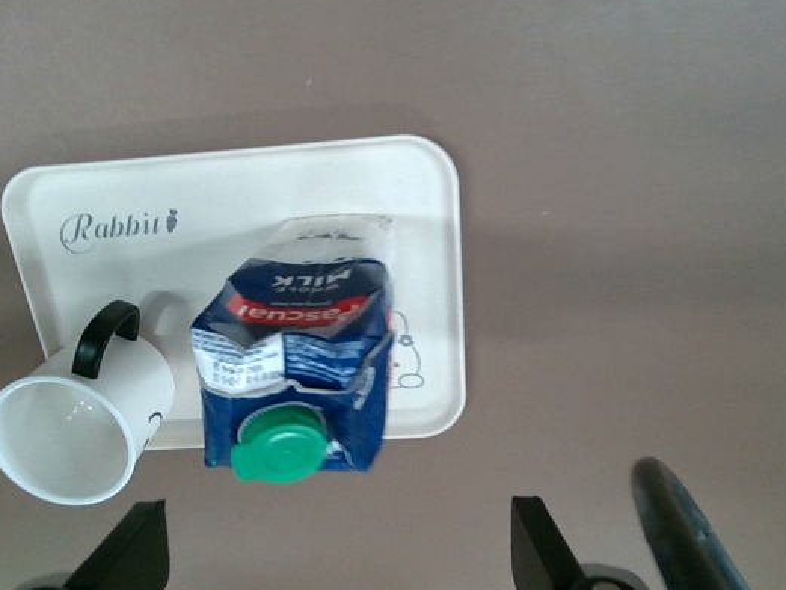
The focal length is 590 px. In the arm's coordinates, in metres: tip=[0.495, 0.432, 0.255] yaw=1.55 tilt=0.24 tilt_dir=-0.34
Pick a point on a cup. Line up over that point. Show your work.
Cup: at (70, 427)
Going straight down, the gripper lands at: (358, 405)
Gap right in the image ≈ -0.219 m
Gap up in the image ≈ -0.111 m
Image right, in the arm's axes = (cos(yaw), sin(yaw)) = (cos(1.55), sin(1.55)) = (0.021, 1.000)
Image up, in the arm's axes = (-sin(yaw), cos(yaw)) = (-1.000, 0.021)
Move = gap right · image right + gap up · image up = -0.219 · (0.021, 1.000) + (-0.111) · (-1.000, 0.021) = (0.106, -0.221) m
New position = tip + move = (0.495, 0.432) + (0.106, -0.221) = (0.601, 0.211) m
Length of the move = √(0.106² + (-0.221)²) = 0.245 m
Lined up to begin with (within 0.02 m)? 0.245 ≥ 0.02, so no
